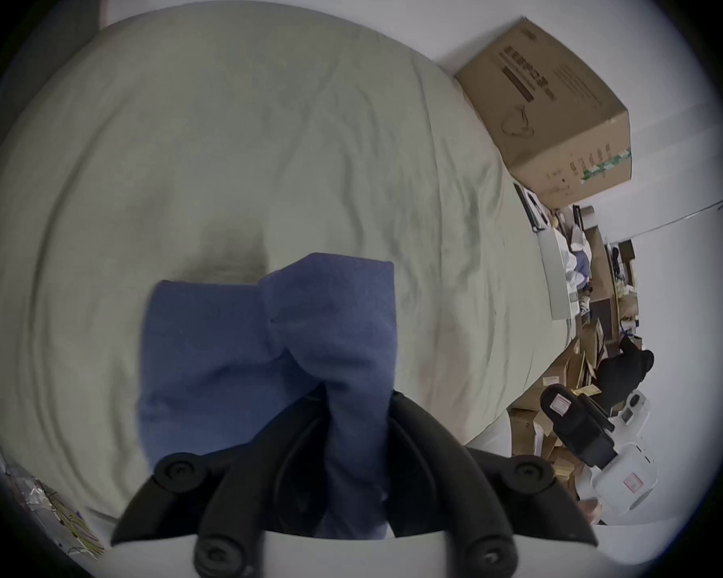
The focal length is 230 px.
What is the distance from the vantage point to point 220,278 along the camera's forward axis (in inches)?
6.36

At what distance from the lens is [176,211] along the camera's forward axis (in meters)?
0.15

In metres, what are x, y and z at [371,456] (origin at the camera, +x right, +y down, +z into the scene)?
(0.004, 0.065, 0.074)

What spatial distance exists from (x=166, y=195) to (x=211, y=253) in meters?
0.08

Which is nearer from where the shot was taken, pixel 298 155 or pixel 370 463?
pixel 370 463

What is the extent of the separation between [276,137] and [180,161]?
108mm

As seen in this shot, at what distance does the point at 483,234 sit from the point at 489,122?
60.0cm

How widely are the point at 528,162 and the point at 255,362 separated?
0.82 meters

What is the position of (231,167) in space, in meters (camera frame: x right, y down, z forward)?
(-0.126, -0.118, 0.178)

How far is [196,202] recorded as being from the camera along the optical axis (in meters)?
0.16

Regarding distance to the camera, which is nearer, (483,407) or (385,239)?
(385,239)

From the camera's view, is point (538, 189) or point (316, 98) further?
point (538, 189)

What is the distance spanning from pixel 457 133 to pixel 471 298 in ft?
1.31

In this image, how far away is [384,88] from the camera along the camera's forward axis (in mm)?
329

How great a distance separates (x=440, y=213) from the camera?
308 millimetres

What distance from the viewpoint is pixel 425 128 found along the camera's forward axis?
0.35m

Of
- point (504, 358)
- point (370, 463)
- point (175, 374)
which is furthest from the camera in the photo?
point (504, 358)

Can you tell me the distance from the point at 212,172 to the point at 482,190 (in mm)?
466

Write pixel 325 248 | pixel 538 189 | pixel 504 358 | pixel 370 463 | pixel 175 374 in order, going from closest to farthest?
1. pixel 370 463
2. pixel 175 374
3. pixel 325 248
4. pixel 504 358
5. pixel 538 189

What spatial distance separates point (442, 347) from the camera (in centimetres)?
26.3

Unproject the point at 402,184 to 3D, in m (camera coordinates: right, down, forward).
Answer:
(0.055, -0.140, 0.282)

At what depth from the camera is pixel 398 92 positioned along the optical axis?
0.35 m

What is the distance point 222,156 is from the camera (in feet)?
0.57
